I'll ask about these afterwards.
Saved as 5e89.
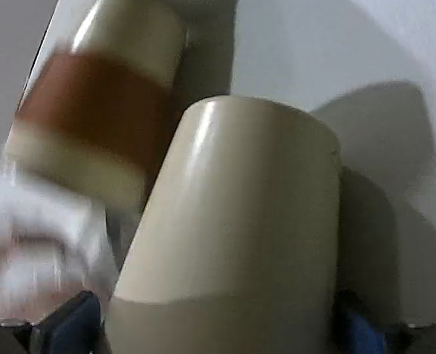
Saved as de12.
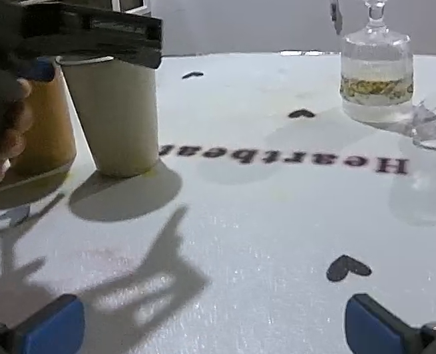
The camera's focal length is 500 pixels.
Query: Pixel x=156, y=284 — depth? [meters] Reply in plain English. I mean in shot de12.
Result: Seen from the camera, pixel x=156, y=284 lies at a depth of 0.272 metres.
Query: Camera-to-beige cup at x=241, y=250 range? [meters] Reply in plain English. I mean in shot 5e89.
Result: The beige cup at x=241, y=250 sits 0.111 metres from the camera.
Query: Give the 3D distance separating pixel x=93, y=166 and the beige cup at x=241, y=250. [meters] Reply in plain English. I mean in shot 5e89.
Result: Between pixel x=93, y=166 and the beige cup at x=241, y=250, the distance is 0.113 metres.
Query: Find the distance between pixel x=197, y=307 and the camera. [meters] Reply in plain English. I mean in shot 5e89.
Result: From where the picture was taken, pixel x=197, y=307 is about 0.106 metres away.
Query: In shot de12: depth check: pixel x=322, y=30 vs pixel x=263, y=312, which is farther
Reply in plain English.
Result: As for pixel x=322, y=30 and pixel x=263, y=312, the farther away is pixel x=322, y=30.
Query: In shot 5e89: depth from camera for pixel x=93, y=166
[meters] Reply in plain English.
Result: From where the picture was taken, pixel x=93, y=166 is about 0.206 metres away.
